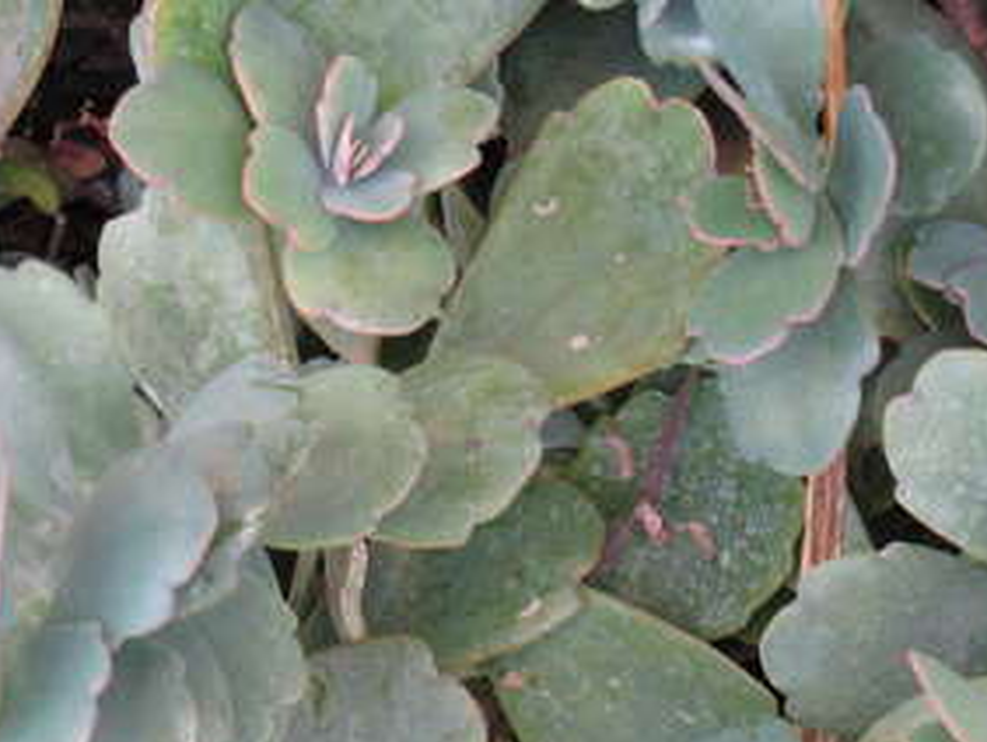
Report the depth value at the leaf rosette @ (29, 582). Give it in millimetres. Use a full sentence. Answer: In camera coordinates, the leaf rosette @ (29, 582) has a depth of 556 millimetres.
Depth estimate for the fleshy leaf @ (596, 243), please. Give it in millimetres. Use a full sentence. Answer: From the lens, the fleshy leaf @ (596, 243) is about 633 millimetres away.
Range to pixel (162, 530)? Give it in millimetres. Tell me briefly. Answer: The image puts pixel (162, 530) at a depth of 543 millimetres.
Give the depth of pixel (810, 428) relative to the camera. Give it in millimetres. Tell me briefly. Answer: The scene depth at pixel (810, 428) is 602 millimetres.
